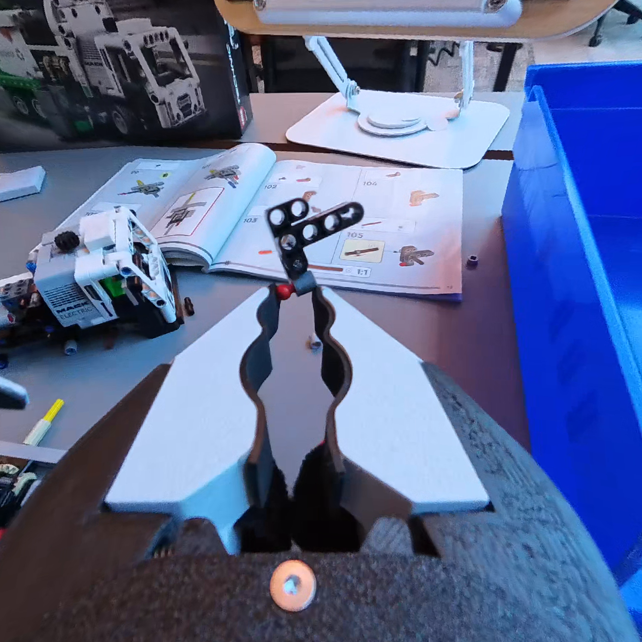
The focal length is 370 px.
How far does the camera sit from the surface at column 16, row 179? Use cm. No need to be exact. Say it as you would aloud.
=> Forty-two centimetres
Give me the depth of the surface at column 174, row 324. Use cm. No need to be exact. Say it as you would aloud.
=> Twenty-six centimetres
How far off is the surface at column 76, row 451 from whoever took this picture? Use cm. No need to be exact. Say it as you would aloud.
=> Seven centimetres
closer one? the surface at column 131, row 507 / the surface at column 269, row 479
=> The surface at column 131, row 507
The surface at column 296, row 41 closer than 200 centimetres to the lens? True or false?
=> True
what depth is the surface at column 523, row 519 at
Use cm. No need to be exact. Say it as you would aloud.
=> Six centimetres
